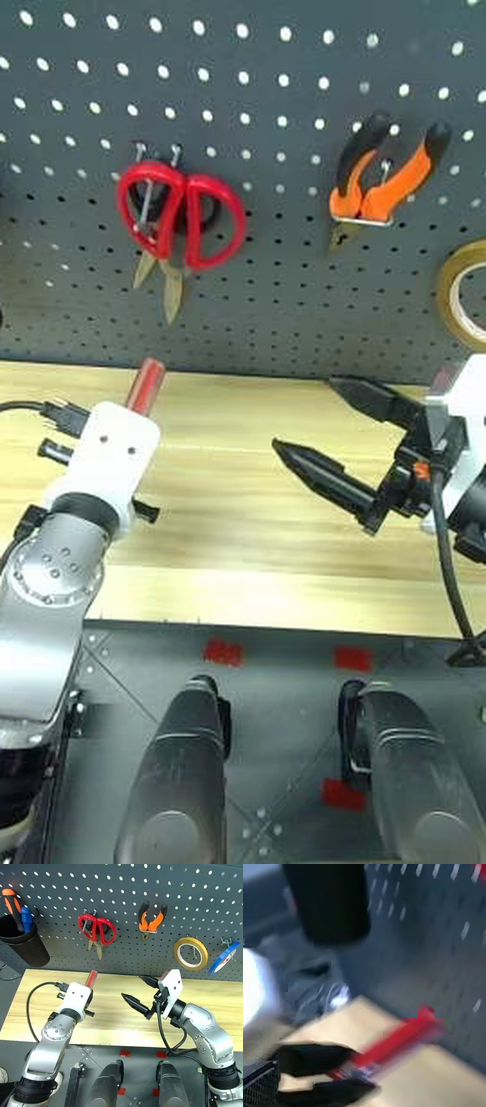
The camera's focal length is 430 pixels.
From where the picture was taken, the spot at pixel x=363, y=895 is about 0.371 m away.
With the spot at pixel x=468, y=971 set to zero depth, the spot at pixel x=411, y=964 sits at 0.094 m.
The distance between the lens and the spot at pixel x=459, y=998 is 0.400 m.
The distance from the camera to the spot at pixel x=400, y=1100 is 0.427 m.
Measured from the camera, the spot at pixel x=481, y=1023 is 0.384 m away.
Relative to the camera, the spot at pixel x=458, y=1004 sits at a depth of 0.406 m.
